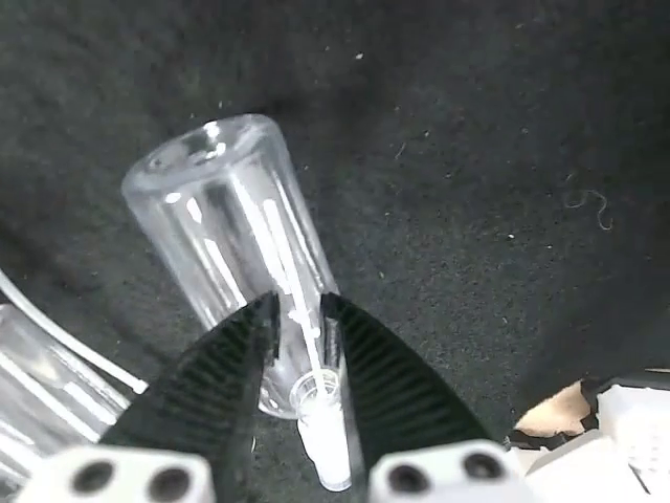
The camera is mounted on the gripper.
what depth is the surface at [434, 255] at ~164 millimeters
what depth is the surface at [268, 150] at ~134 millimeters
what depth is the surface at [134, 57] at ~126 millimeters
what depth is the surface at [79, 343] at ~177 millimeters
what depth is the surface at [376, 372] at ~103 millimeters
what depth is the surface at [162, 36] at ~124 millimeters
